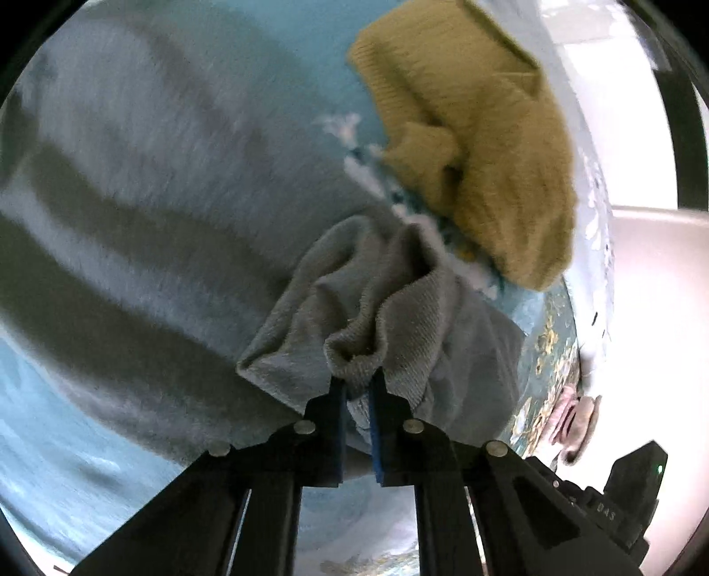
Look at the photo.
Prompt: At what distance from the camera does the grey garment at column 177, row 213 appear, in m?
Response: About 0.125 meters

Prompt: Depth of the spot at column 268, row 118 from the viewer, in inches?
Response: About 5.6 inches

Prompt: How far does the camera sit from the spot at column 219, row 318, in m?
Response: About 0.144 meters

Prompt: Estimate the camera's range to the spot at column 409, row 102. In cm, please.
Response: About 17.9 centimeters

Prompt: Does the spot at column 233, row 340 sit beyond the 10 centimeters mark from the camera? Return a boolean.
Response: True

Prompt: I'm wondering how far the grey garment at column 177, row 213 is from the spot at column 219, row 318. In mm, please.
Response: About 67 millimeters

